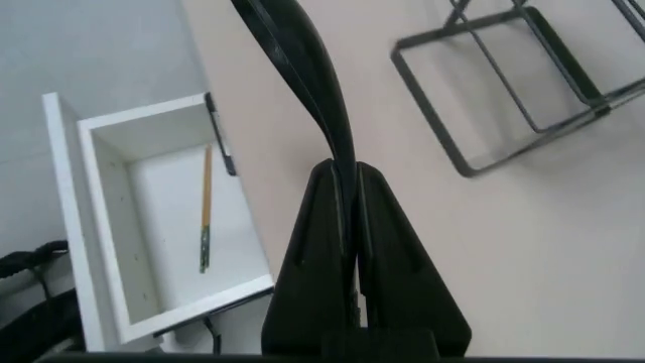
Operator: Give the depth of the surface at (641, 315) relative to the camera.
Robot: About 28 cm
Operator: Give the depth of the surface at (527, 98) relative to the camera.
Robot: About 32 cm
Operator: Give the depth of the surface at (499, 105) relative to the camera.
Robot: About 32 cm
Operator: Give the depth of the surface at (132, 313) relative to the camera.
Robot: About 45 cm
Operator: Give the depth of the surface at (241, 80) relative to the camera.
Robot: About 26 cm
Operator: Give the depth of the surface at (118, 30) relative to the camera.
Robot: About 108 cm
